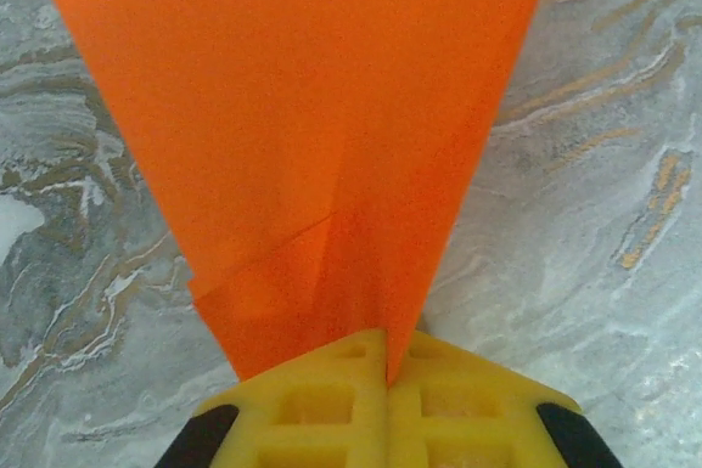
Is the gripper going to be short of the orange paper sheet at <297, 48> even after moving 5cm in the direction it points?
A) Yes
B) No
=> B)
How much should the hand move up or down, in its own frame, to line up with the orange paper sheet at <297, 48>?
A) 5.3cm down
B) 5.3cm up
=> B)
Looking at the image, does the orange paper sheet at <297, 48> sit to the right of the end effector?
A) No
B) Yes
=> A)
